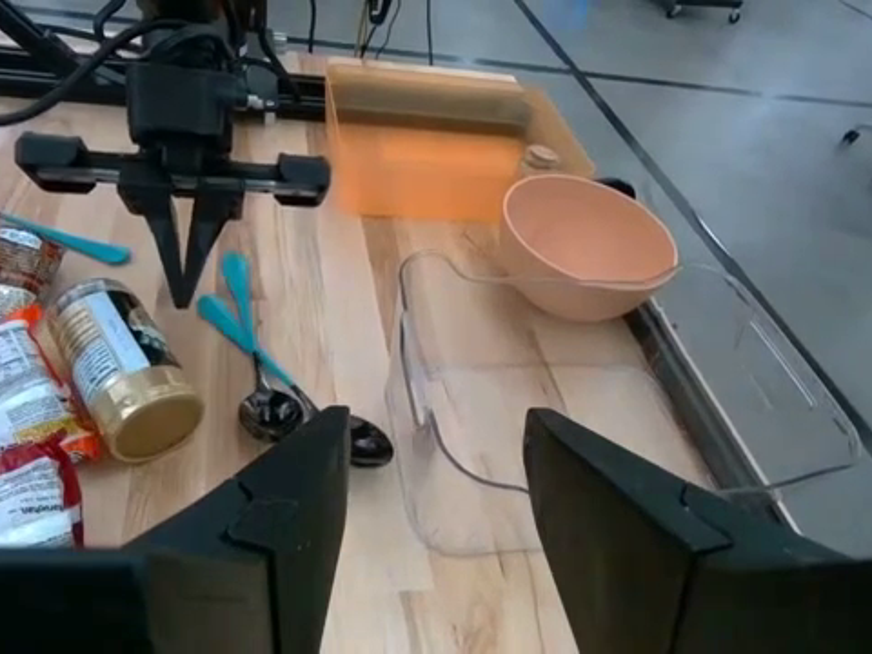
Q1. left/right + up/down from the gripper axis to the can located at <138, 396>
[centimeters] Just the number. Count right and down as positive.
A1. [-15, 9]

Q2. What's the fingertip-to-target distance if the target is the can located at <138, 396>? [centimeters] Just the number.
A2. 27

